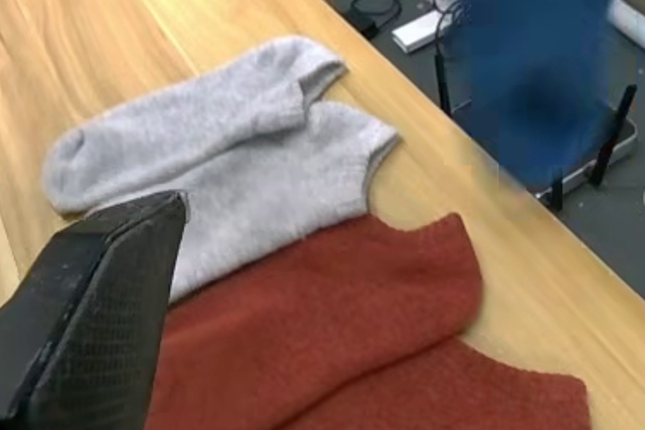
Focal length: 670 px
Input: Would pulling the light grey sock at (160,136) to the right bring it closer to the centre of the photo?
Output: yes
Input: Which side of the light grey sock at (160,136) would you tap to send it toward the middle of the picture, right or left?
Output: left
